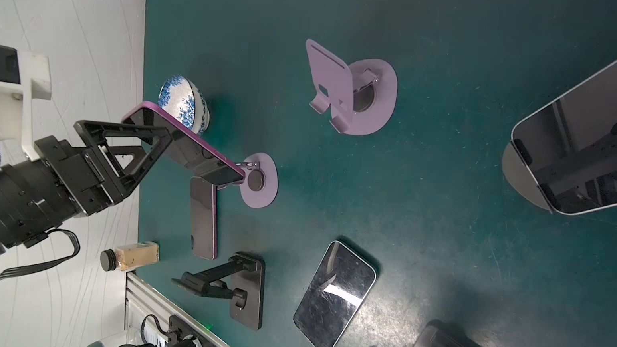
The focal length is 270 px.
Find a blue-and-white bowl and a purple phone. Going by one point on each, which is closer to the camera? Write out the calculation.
Blue-and-white bowl: pixel (181, 99), depth ≈ 46.0 cm
Purple phone: pixel (189, 150), depth ≈ 32.9 cm
Comparison: 32.9 < 46.0
Answer: purple phone
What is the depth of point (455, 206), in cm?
28.4
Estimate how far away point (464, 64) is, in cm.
27.4
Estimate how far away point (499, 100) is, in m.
0.26
